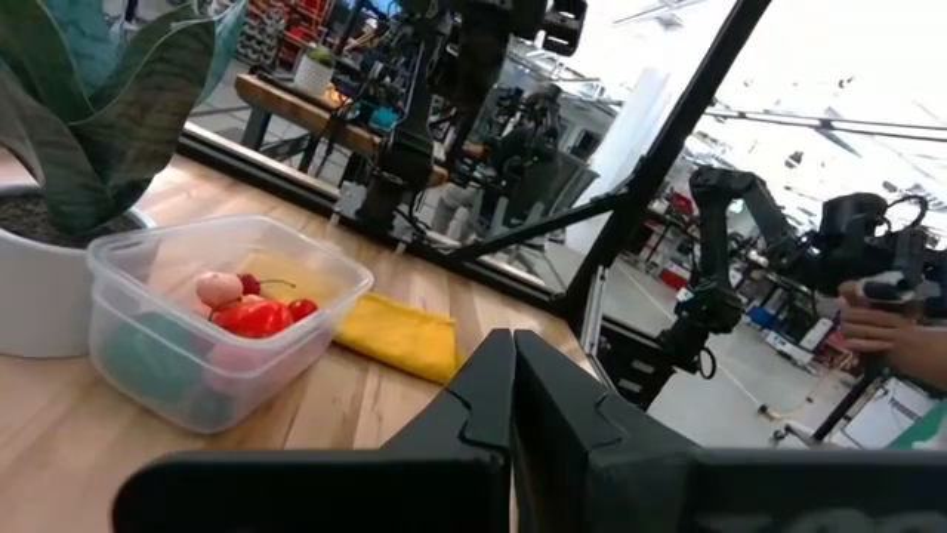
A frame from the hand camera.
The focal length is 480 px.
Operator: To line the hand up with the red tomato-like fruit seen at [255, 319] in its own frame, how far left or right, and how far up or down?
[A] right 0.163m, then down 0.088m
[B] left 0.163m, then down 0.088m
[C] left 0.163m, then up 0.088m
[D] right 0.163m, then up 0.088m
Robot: [B] left 0.163m, then down 0.088m
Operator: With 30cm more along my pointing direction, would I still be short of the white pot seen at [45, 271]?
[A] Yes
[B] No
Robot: [B] No
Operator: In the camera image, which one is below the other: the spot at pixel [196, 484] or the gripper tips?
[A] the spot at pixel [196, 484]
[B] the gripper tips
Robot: [A] the spot at pixel [196, 484]
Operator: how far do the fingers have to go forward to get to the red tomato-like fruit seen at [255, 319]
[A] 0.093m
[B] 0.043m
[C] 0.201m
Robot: [C] 0.201m
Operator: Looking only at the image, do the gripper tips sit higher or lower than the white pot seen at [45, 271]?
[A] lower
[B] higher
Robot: [A] lower
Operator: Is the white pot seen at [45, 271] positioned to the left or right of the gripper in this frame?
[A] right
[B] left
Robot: [B] left
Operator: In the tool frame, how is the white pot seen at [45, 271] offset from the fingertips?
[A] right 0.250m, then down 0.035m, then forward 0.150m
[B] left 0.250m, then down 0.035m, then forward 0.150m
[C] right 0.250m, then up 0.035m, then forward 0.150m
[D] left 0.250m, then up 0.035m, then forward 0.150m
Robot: [B] left 0.250m, then down 0.035m, then forward 0.150m
